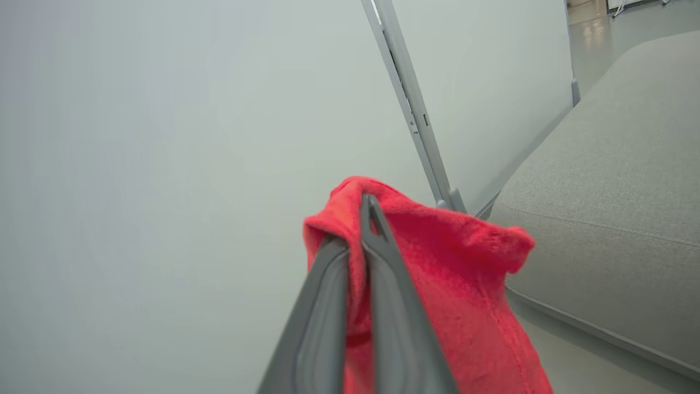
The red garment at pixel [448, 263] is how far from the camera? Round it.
Approx. 13 cm.
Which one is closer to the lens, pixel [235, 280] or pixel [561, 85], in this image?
Pixel [235, 280].
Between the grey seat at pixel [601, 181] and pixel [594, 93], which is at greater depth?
Pixel [594, 93].
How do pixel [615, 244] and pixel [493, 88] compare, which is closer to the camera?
Pixel [615, 244].
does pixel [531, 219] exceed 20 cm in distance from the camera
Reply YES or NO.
YES.
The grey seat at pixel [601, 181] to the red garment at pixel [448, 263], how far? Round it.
Approx. 52 cm.
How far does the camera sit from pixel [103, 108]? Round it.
Approx. 39 cm.
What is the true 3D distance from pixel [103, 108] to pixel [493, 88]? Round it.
Approx. 103 cm.
